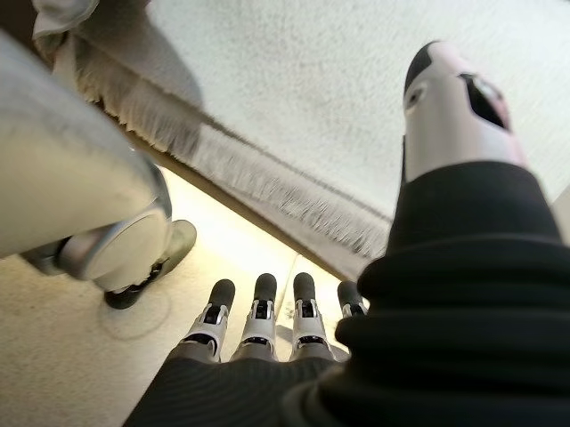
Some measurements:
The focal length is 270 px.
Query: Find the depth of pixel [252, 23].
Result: 27.8 centimetres
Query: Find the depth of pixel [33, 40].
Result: 30.1 centimetres
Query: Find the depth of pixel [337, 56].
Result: 28.8 centimetres
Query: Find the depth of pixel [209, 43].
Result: 28.0 centimetres
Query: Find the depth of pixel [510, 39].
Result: 29.0 centimetres
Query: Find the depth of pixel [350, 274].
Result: 40.6 centimetres
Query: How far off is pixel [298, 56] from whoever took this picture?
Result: 28.8 centimetres
